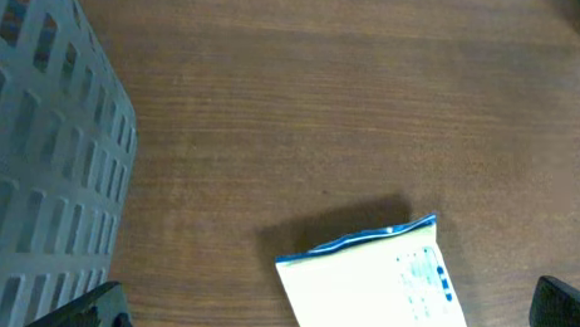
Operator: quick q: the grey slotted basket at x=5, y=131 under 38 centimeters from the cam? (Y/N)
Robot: Y
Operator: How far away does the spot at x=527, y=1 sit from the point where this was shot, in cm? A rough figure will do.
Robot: 41 centimeters
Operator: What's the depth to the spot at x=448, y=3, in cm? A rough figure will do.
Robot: 41 centimeters
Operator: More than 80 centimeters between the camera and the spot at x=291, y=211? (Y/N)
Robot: N
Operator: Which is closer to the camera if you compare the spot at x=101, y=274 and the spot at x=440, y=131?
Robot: the spot at x=101, y=274
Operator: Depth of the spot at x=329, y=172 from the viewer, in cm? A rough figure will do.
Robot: 37 centimeters
